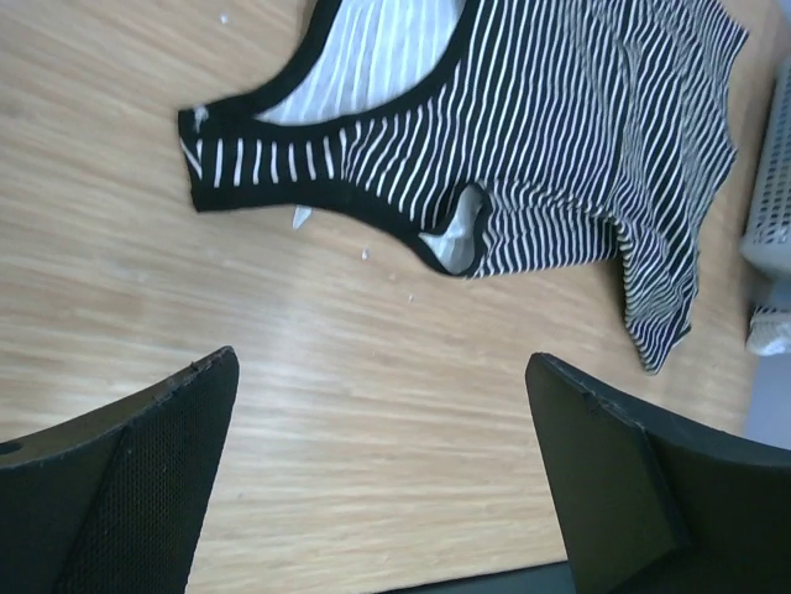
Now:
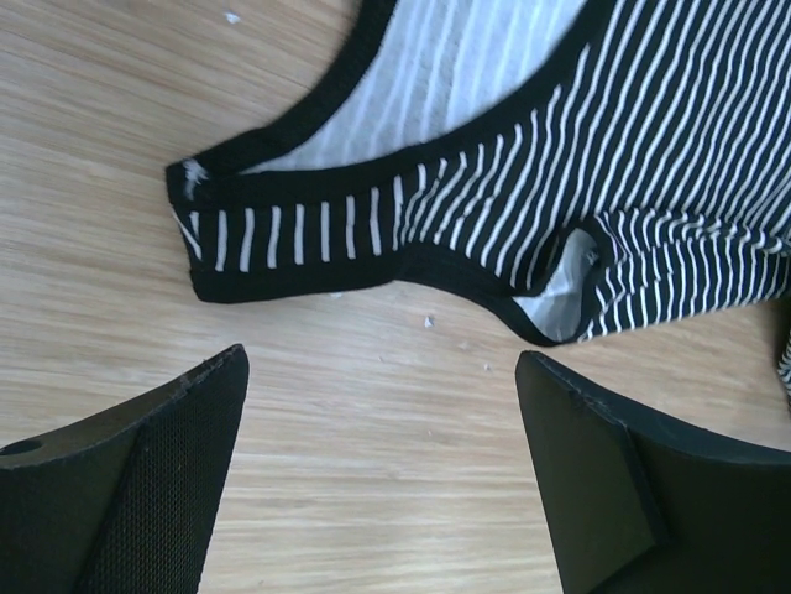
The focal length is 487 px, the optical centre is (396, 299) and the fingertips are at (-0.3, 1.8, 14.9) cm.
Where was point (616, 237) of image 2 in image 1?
[493, 197]
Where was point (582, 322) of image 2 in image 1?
[474, 261]
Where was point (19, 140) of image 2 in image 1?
[73, 80]
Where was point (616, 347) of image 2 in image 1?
[503, 291]
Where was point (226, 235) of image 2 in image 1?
[222, 159]
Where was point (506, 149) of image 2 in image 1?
[412, 122]
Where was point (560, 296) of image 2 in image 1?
[458, 240]
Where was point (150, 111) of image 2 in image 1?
[167, 73]
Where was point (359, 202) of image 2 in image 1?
[314, 145]
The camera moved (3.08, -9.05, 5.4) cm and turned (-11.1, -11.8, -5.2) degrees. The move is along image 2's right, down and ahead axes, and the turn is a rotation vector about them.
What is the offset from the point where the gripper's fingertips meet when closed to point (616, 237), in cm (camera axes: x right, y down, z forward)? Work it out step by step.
Match in image 1: (493, 197)
Lens distortion: small
With the camera's turn undone = (493, 197) rotated by (11.1, 11.8, 5.2) degrees = (629, 97)
Disparity in y = 97 - 237 = -140 px
Pixels from centre = 97 - 299 = -202 px
Depth = (focal length × move down - pixels from centre × move ahead) / disparity = (487 × (-9.05) - (-202) × 5.4) / (-140) = (-4407.35 - (-1090.8)) / (-140) = -3316.55 / (-140) = 23.7 cm
Right of the camera = (x - centre x) × depth / focal length = (616 - 396) × 23.7 / 487 = 10.7 cm
Down from the camera = (y - centre y) × depth / focal length = (237 - 299) × 23.7 / 487 = -3.0 cm
Offset = (right, down, depth) - fingertips = (10.7, -3.0, 23.7) - (-0.3, 1.8, 14.9) = (11.0, -4.8, 8.8) cm
If I closed now, would that point be between the fingertips? no
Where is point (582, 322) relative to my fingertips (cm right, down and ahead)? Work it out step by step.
Match in image 1: (474, 261)
Lens distortion: small
With the camera's turn undone = (474, 261) rotated by (11.1, 11.8, 5.2) degrees = (595, 171)
Disparity in y = 171 - 322 = -151 px
Pixels from centre = 171 - 299 = -128 px
Depth = (focal length × move down - pixels from centre × move ahead) / disparity = (487 × (-9.05) - (-128) × 5.4) / (-151) = (-4407.35 - (-691.2)) / (-151) = -3716.15 / (-151) = 24.6 cm
Right of the camera = (x - centre x) × depth / focal length = (582 - 396) × 24.6 / 487 = 9.4 cm
Down from the camera = (y - centre y) × depth / focal length = (322 - 299) × 24.6 / 487 = 1.2 cm
Offset = (right, down, depth) - fingertips = (9.4, 1.2, 24.6) - (-0.3, 1.8, 14.9) = (9.7, -0.6, 9.7) cm
If I closed now, would that point be between the fingertips? no
